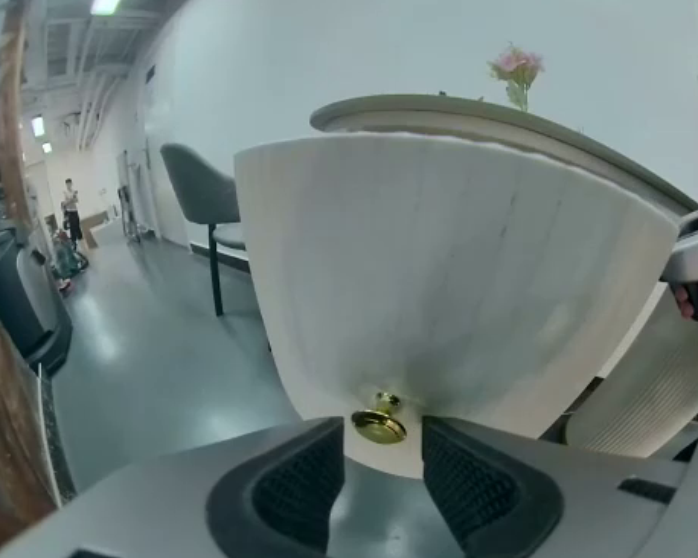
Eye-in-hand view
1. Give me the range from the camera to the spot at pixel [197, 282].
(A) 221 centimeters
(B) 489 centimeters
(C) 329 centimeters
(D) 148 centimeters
(D)
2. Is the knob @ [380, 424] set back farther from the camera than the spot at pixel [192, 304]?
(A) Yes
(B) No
(B)
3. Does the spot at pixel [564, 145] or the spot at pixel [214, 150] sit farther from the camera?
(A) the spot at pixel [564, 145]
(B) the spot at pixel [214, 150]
(B)
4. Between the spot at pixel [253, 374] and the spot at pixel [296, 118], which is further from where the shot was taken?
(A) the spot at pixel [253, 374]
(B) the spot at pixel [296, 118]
(B)
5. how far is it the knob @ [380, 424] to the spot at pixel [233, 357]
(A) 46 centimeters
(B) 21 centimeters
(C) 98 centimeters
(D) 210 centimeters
(C)
